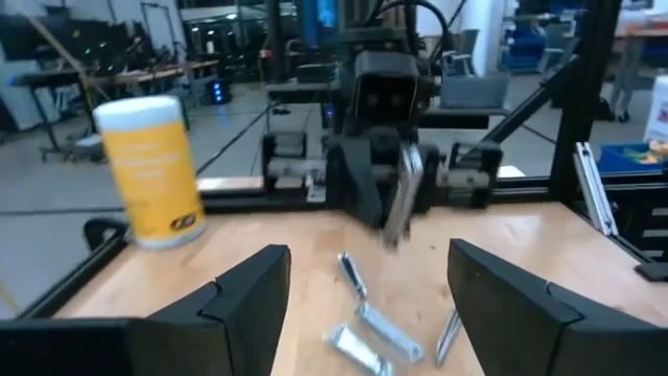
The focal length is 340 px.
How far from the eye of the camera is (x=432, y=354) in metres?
0.319

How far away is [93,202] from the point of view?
2795mm

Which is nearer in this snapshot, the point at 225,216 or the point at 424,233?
the point at 424,233

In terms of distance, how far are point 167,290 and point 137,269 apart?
8.0cm

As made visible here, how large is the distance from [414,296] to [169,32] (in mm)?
5727

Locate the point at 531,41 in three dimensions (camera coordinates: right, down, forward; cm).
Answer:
(287.5, -221.1, 493.3)

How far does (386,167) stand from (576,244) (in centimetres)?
36.8

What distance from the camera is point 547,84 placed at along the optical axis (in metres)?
0.503

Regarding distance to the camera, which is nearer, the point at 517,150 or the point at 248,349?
the point at 248,349

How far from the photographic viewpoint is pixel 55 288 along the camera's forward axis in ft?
1.362

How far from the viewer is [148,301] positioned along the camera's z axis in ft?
1.343

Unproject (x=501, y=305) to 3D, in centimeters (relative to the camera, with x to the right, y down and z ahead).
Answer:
(3.8, 2.6, 7.7)

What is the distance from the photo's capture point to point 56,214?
2614 mm

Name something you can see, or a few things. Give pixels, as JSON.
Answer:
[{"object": "tube", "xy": [401, 193]}]

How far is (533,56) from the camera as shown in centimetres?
501.3

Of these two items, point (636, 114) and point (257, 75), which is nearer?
point (636, 114)

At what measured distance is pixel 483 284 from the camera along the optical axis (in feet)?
0.275
